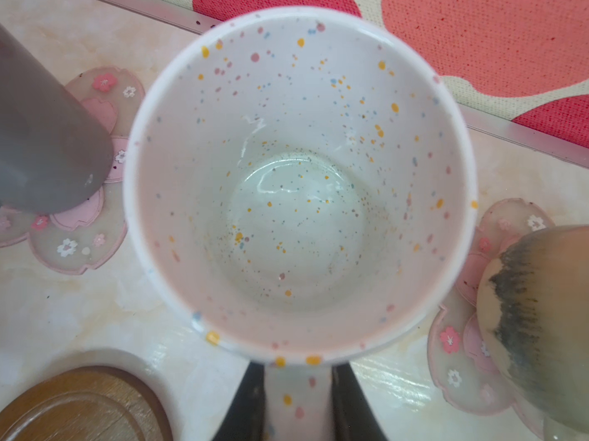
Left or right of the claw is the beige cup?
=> Right.
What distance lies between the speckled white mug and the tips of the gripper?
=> 68 millimetres.
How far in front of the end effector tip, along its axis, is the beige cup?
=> 26 millimetres.
